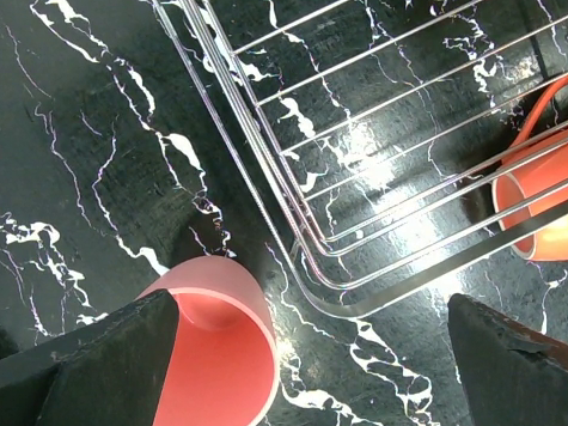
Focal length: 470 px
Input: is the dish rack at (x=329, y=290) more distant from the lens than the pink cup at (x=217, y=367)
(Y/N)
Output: Y
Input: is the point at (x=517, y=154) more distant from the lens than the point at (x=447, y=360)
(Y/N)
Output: N
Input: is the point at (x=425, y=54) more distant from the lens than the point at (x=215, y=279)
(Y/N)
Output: Y
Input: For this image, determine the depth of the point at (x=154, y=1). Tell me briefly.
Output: Roughly 0.275 m from the viewpoint.
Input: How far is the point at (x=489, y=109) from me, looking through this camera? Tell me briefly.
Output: Roughly 0.294 m.
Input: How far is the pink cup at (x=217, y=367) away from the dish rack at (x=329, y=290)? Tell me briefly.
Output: That's roughly 0.091 m.
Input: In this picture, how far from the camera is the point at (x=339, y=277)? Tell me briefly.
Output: Roughly 0.308 m.
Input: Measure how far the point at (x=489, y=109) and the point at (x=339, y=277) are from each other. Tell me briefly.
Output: Roughly 0.146 m.
